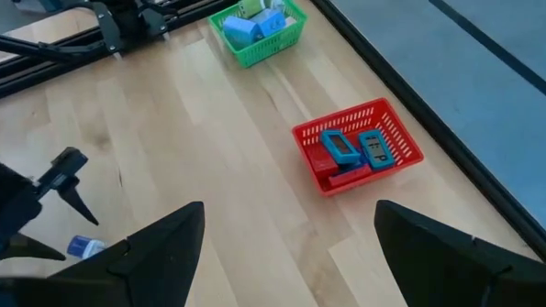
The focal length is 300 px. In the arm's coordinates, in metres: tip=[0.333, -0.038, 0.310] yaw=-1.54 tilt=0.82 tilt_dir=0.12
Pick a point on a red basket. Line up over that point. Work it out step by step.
Red basket: pixel (370, 115)
Spot straight below the gripper: (297, 284)
Offset right in the picture ≈ 0.126 m
Offset up in the picture ≈ 0.242 m
Picture right, in the arm's axes = (cos(yaw), sin(yaw)) = (cos(-1.54), sin(-1.54)) = (0.031, -1.000)
Picture up, in the arm's axes = (-sin(yaw), cos(yaw)) = (1.000, 0.031)
Move = offset right × picture right + offset up × picture up = 0.126 × (0.031, -1.000) + 0.242 × (1.000, 0.031) = (0.246, -0.118) m
New position = tip + move = (0.333, -0.038) + (0.246, -0.118) = (0.579, -0.156) m
Distance to move = √(0.246² + (-0.118)²) = 0.273 m
Lined up to begin with (within 0.02 m)? 0.273 ≥ 0.02, so no
